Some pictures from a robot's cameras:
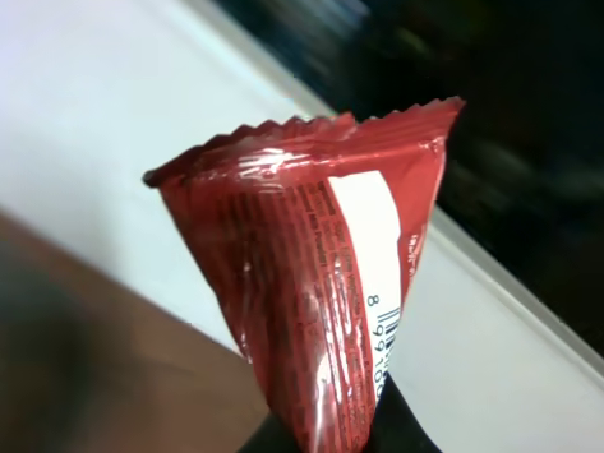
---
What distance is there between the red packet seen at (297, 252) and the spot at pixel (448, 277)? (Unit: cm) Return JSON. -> {"estimate_cm": 55.4}
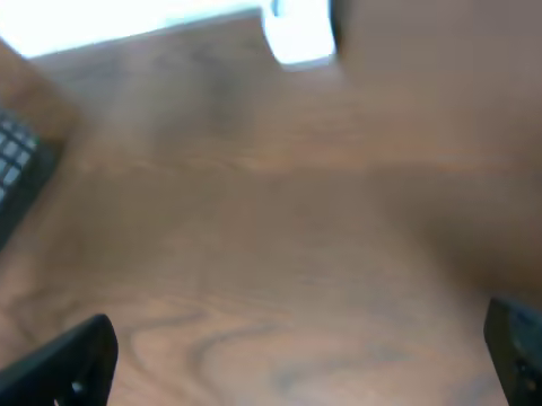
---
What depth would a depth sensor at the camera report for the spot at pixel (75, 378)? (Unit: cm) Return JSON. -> {"estimate_cm": 8.2}
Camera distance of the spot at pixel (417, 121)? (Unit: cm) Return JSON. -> {"estimate_cm": 39.4}
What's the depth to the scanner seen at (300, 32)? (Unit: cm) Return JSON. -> {"estimate_cm": 47.5}
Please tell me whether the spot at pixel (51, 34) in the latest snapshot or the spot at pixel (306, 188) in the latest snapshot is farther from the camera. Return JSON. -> {"estimate": "spot at pixel (51, 34) in the latest snapshot"}
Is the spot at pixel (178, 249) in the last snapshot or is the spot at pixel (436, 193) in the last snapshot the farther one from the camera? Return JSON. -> {"estimate": "spot at pixel (178, 249) in the last snapshot"}
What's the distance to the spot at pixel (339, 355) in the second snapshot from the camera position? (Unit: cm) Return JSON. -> {"estimate_cm": 30.8}
